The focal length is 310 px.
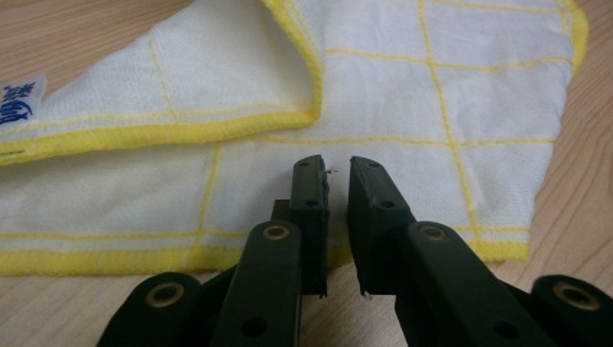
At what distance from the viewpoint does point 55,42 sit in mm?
132

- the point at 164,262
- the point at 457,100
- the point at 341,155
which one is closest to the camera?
the point at 164,262

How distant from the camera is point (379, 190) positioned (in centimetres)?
7.8

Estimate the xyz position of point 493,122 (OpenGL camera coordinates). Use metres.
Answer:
(0.079, 0.022, -0.131)

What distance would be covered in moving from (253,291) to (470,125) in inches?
4.34

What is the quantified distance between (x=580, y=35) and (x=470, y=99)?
103mm

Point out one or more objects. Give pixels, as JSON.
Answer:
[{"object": "small blue-printed label", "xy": [20, 101]}]

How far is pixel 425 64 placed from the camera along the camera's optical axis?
0.145 m

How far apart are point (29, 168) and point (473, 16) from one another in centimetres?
20.9

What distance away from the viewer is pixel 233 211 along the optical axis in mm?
95

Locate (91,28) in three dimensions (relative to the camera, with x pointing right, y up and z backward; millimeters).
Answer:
(-95, 64, -138)

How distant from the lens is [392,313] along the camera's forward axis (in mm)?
100

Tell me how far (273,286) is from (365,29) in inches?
5.25

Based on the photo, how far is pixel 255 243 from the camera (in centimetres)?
6.5

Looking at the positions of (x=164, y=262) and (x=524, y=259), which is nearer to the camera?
(x=164, y=262)

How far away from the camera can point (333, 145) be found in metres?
0.112

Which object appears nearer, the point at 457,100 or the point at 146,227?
the point at 146,227

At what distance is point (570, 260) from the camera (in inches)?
4.52
